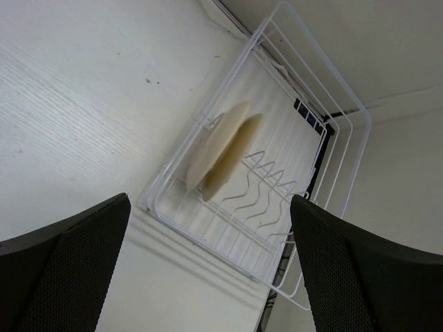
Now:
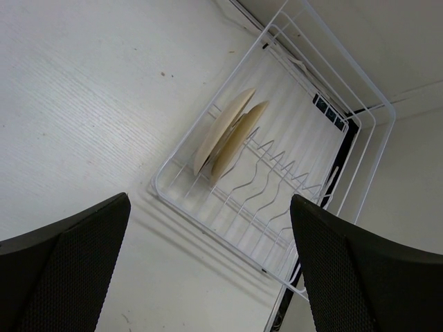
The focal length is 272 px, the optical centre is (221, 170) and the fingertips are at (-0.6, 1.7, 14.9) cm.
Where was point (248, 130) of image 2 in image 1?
[247, 146]
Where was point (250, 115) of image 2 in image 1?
[246, 131]
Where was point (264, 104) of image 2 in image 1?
[258, 117]
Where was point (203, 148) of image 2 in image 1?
[199, 164]
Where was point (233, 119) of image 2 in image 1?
[232, 136]
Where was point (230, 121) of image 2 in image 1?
[229, 138]
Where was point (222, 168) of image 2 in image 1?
[220, 183]
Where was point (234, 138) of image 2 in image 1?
[231, 154]
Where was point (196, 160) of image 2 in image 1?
[189, 174]
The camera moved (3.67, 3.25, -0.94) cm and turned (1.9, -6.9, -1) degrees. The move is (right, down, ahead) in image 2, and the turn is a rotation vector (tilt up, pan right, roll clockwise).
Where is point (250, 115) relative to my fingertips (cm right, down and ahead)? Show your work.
In image 1: (246, 131)
Lens distortion: small
Corrected for the turn = (246, 131) rotated by (-1.9, 6.9, 1) degrees = (280, 140)
Parallax in x = 280 - 250 = 30 px
Pixels from centre = 280 - 221 = 59 px
Depth = (focal length * move right - pixels from centre * move ahead) / parallax = (272 * 3.67 - 59 * (-0.94)) / 30 = (998.24 - (-55.46)) / 30 = 1053.7 / 30 = 35.1 cm
Right of the camera = (x - centre x) * depth / focal length = (250 - 221) * 35.1 / 272 = 3.7 cm
Down from the camera = (y - centre y) * depth / focal length = (115 - 170) * 35.1 / 272 = -7.1 cm
Offset = (right, down, depth) - fingertips = (3.7, -7.1, 35.1) - (-0.6, 1.7, 14.9) = (4.3, -8.8, 20.2) cm
Would closing now pinch that exact spot? no
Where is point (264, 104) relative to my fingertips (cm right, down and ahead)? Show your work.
In image 1: (258, 117)
Lens distortion: small
Corrected for the turn = (258, 117) rotated by (-1.9, 6.9, 1) degrees = (293, 126)
Parallax in x = 293 - 264 = 29 px
Pixels from centre = 293 - 221 = 72 px
Depth = (focal length * move right - pixels from centre * move ahead) / parallax = (272 * 3.67 - 72 * (-0.94)) / 29 = (998.24 - (-67.68)) / 29 = 1065.92 / 29 = 36.8 cm
Right of the camera = (x - centre x) * depth / focal length = (264 - 221) * 36.8 / 272 = 5.8 cm
Down from the camera = (y - centre y) * depth / focal length = (104 - 170) * 36.8 / 272 = -8.9 cm
Offset = (right, down, depth) - fingertips = (5.8, -8.9, 36.8) - (-0.6, 1.7, 14.9) = (6.4, -10.6, 21.9) cm
Would closing now pinch that exact spot? no
